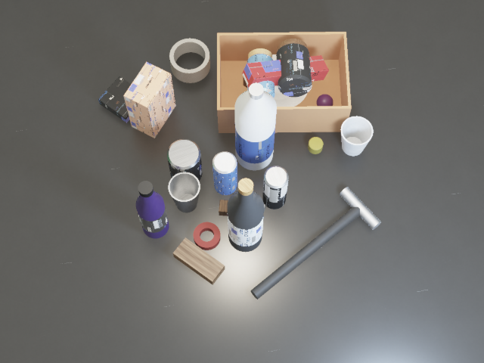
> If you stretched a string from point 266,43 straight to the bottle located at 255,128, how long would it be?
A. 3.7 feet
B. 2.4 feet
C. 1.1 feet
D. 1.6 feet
C
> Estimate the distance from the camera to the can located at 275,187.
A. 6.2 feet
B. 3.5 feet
A
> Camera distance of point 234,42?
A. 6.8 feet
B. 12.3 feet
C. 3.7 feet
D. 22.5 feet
A
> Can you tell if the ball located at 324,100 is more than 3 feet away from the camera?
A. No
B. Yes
B
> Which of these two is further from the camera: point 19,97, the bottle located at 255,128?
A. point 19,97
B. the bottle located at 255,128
A
